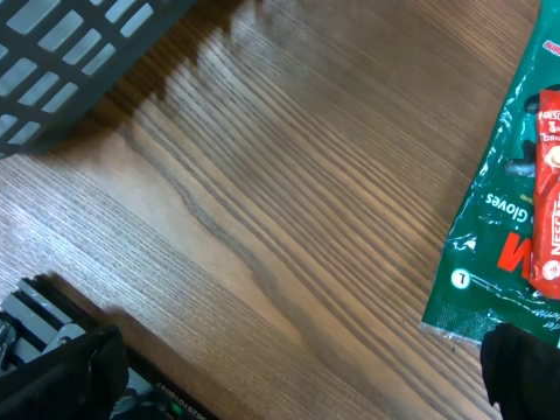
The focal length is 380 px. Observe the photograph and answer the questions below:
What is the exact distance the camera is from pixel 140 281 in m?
0.31

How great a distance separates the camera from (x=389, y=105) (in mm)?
297

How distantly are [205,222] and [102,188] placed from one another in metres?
0.09

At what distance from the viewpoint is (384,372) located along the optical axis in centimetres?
28.9

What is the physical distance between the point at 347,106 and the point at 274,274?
14.5 cm

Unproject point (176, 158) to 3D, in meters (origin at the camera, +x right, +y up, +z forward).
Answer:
(-0.081, 0.041, 0.308)

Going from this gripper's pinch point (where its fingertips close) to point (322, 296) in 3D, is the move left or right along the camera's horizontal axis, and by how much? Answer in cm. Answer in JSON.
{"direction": "right", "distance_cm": 2.7}

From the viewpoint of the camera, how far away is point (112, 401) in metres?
0.09

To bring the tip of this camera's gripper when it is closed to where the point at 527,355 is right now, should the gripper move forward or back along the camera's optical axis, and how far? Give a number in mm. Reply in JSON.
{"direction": "back", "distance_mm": 18}

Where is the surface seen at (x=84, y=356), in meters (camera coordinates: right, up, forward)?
(-0.041, -0.031, 0.083)

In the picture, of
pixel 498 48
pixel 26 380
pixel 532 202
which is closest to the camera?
pixel 26 380

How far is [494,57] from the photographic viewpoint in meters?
0.29

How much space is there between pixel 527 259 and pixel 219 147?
0.820 ft

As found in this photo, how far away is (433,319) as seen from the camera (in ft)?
0.89

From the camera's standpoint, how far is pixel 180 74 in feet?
1.02

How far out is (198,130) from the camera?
307 millimetres

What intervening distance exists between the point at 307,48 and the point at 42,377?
0.29 metres

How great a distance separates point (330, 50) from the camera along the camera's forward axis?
302mm

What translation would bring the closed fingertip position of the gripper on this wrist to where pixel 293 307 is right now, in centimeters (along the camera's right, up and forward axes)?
(0.4, -4.2, 20.1)

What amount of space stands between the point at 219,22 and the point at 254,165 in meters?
0.12

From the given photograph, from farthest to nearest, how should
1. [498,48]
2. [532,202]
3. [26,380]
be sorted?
[498,48]
[532,202]
[26,380]

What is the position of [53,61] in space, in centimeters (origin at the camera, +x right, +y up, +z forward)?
(-13.2, 8.7, 23.0)

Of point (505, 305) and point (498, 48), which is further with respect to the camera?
point (498, 48)

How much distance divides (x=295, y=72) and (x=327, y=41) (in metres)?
0.04

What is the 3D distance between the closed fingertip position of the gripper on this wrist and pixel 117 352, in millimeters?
47

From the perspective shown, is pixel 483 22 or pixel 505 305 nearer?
pixel 505 305
